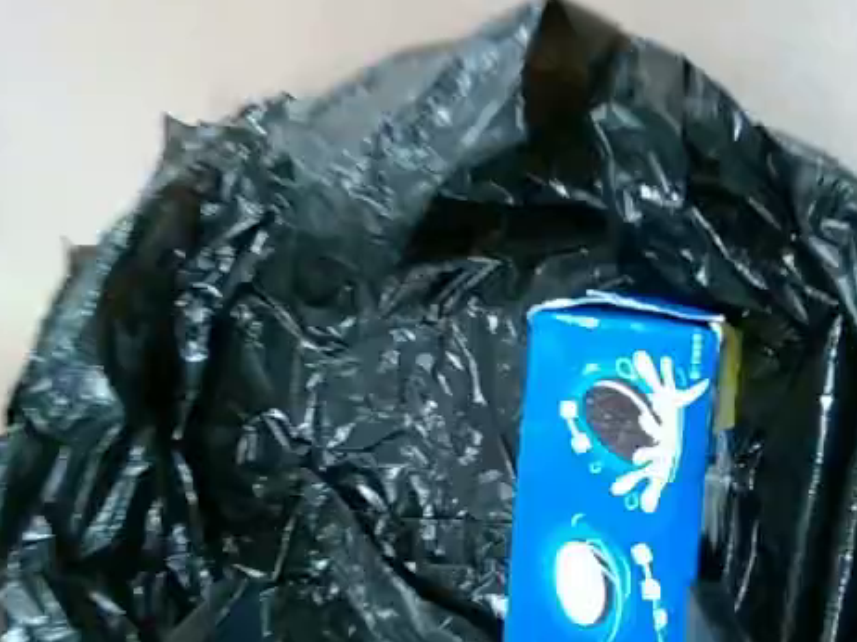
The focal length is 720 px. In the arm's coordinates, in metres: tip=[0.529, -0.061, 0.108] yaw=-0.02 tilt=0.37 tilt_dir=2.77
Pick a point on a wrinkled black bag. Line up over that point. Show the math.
Wrinkled black bag: pixel (271, 385)
Going straight down, the gripper lands at: (543, 542)
Offset right in the image ≈ -0.142 m
Offset up in the image ≈ 0.039 m
Image right, in the arm's axes = (cos(yaw), sin(yaw)) = (cos(-0.02), sin(-0.02)) = (1.000, -0.020)
Image up, in the arm's axes = (-sin(yaw), cos(yaw)) = (0.020, 1.000)
Move = offset right · image right + offset up · image up = -0.142 · (1.000, -0.020) + 0.039 · (0.020, 1.000) = (-0.141, 0.042) m
New position = tip + move = (0.529, -0.061) + (-0.141, 0.042) = (0.388, -0.019) m
Length of the move = √((-0.141)² + 0.042²) = 0.147 m
Lined up to begin with (within 0.02 m)? 0.147 ≥ 0.02, so no
